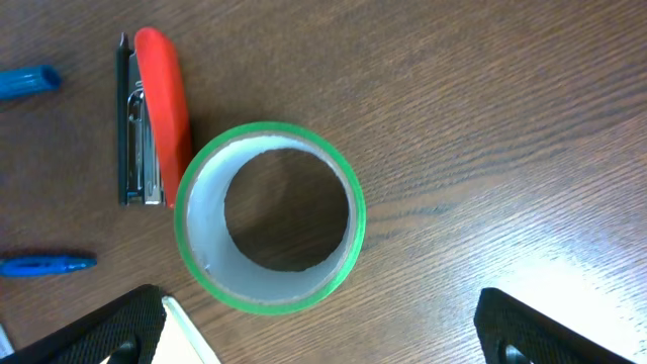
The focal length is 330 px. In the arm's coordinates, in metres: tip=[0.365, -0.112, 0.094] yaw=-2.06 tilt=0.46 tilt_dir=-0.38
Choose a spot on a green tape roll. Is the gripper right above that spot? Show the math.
Green tape roll: at (264, 291)
Where the gripper would land: (330, 245)
Gap right in the picture ≈ -0.032 m
Gap up in the picture ≈ -0.019 m
Picture right, in the arm's axes = (cos(yaw), sin(yaw)) = (cos(-2.06), sin(-2.06)) = (-0.470, -0.883)
Picture up, in the arm's axes = (-sin(yaw), cos(yaw)) = (0.883, -0.470)
Move = gap right × picture right + gap up × picture up = -0.032 × (-0.470, -0.883) + (-0.019) × (0.883, -0.470) = (-0.002, 0.037) m
New position = tip + move = (0.365, -0.112) + (-0.002, 0.037) = (0.363, -0.075) m
Length of the move = √((-0.002)² + 0.037²) = 0.037 m
Lined up (within 0.02 m)? 0.037 ≥ 0.02, so no
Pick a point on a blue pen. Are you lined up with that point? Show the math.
Blue pen: at (36, 266)
Where the gripper would land: (330, 245)
Gap right in the picture ≈ -0.180 m
Gap up in the picture ≈ -0.017 m
Picture right, in the arm's axes = (cos(yaw), sin(yaw)) = (cos(-2.06), sin(-2.06)) = (-0.470, -0.883)
Picture up, in the arm's axes = (-sin(yaw), cos(yaw)) = (0.883, -0.470)
Move = gap right × picture right + gap up × picture up = -0.180 × (-0.470, -0.883) + (-0.017) × (0.883, -0.470) = (0.070, 0.167) m
New position = tip + move = (0.365, -0.112) + (0.070, 0.167) = (0.435, 0.055) m
Length of the move = √(0.070² + 0.167²) = 0.181 m
Lined up (within 0.02 m)? 0.181 ≥ 0.02, so no
